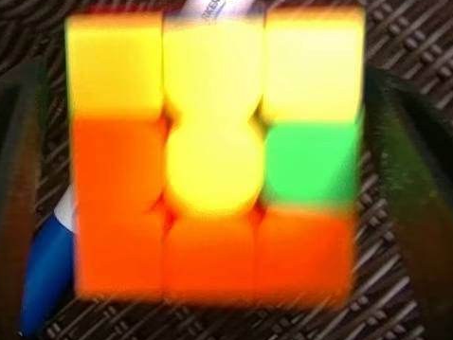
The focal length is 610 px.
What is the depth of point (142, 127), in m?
0.13
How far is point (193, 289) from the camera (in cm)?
13.7
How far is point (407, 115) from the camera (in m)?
0.12
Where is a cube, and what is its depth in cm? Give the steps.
Position in the image: (314, 36)
Edge pixels: (312, 8), (312, 120)
Size in the image = 120 - 8 = 112 px
Real size ≈ 2.3 cm
Depth = focal length · real size / size in the image = 610 · 2.3 / 112 = 12.5 cm
